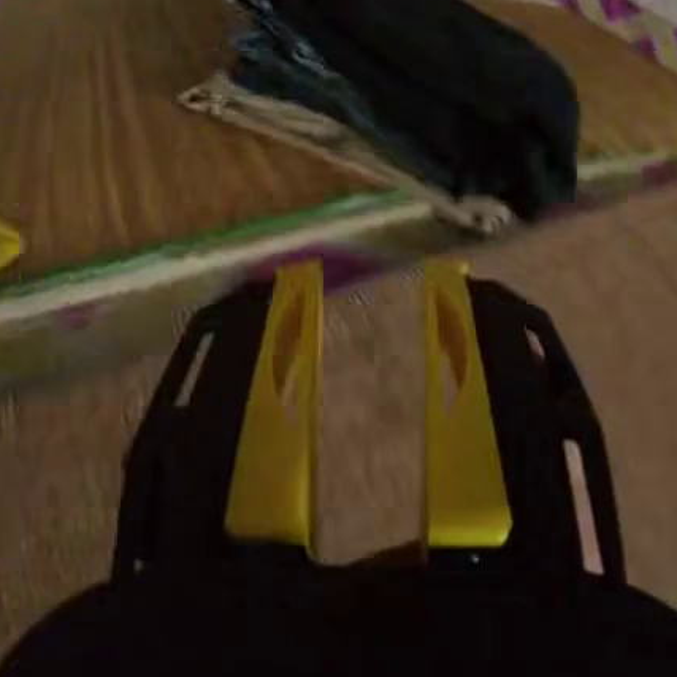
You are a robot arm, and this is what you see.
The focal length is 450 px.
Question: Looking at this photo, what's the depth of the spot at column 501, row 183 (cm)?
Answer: 45.7cm

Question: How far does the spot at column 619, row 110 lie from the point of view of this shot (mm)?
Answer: 844mm

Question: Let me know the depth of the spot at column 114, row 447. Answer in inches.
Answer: 12.6in

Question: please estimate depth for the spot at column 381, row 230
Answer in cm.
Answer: 47.6cm

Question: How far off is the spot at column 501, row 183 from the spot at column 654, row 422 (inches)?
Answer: 12.0in

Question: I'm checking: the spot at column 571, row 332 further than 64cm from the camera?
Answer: no

